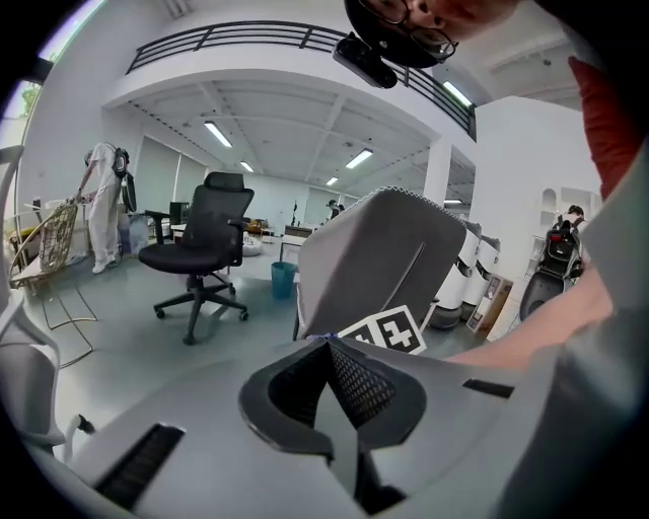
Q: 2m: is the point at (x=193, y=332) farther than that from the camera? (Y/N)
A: N
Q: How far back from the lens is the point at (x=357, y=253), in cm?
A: About 28.6cm
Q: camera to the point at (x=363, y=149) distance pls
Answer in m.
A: About 3.159m
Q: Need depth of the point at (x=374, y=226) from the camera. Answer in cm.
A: About 25.9cm
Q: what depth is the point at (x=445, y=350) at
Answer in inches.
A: About 40.0in
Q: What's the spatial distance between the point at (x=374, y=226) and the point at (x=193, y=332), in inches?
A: About 42.8in
